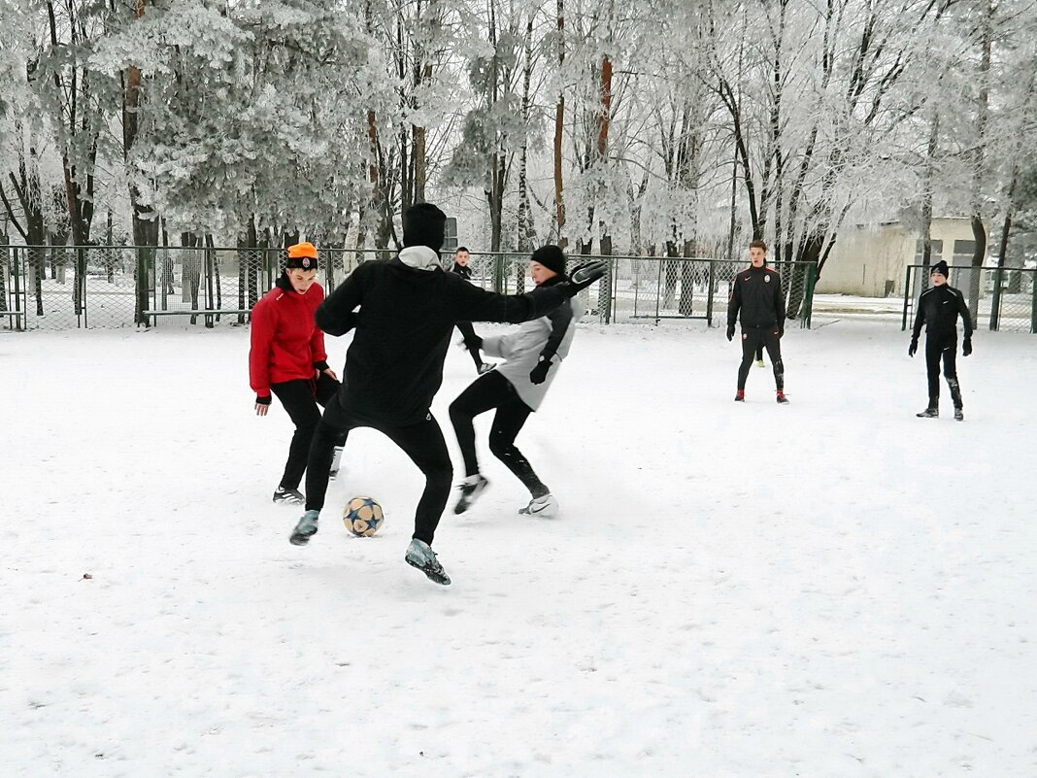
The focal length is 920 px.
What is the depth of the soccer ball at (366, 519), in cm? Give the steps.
Opposite edges: (342, 516), (384, 516)
Physical span ≈ 24.5 cm
Span in pixels = 384 - 342 = 42 px
Depth = focal length × physical span / span in pixels = 920 × 24.5 / 42 = 536.7 cm
